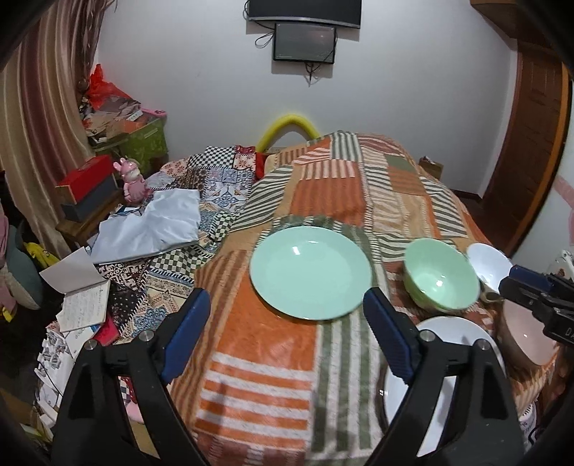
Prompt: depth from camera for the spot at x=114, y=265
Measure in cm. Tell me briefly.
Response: About 48.9 cm.

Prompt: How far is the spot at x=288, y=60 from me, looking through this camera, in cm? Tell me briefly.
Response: 110.2 cm from the camera.

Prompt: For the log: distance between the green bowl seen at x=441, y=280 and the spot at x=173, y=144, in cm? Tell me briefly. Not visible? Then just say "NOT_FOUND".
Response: approx 188.2 cm

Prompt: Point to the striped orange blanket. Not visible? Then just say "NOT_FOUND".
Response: x=266, y=344

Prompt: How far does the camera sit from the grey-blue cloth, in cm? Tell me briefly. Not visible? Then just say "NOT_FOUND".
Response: Roughly 60.1 cm from the viewpoint.

